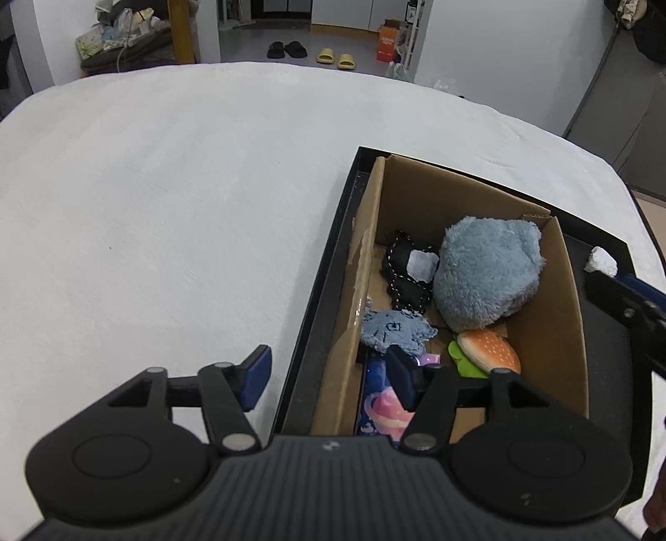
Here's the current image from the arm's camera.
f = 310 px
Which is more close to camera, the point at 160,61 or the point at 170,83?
The point at 170,83, it seems.

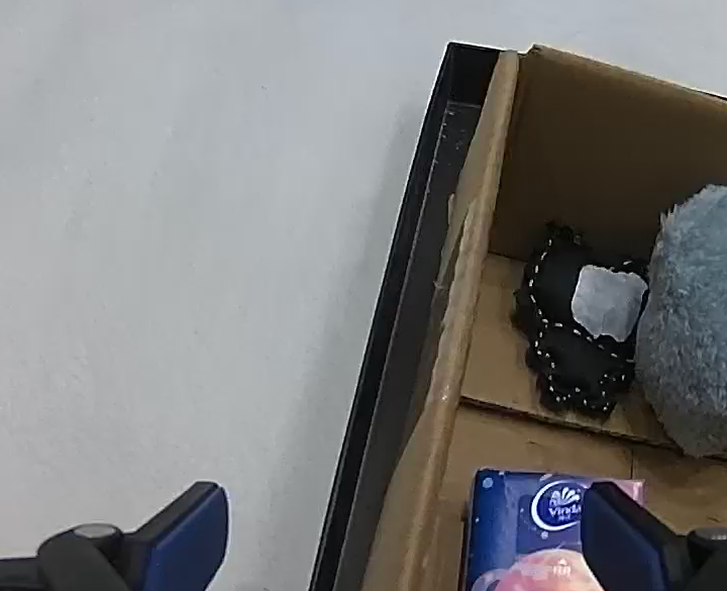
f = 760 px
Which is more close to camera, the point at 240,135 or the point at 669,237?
The point at 669,237, it seems.

